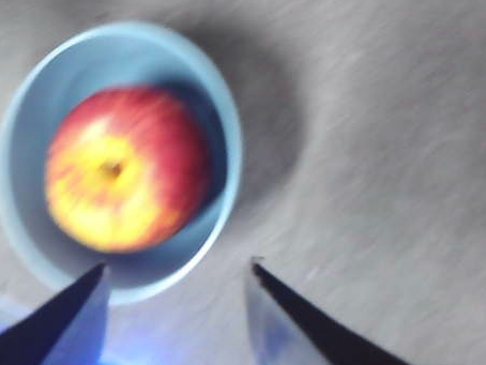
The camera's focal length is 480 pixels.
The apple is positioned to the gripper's left.
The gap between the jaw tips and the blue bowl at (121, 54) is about 13 cm.
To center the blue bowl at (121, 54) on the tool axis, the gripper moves 3 cm to the left and 5 cm up.
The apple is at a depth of 20 cm.
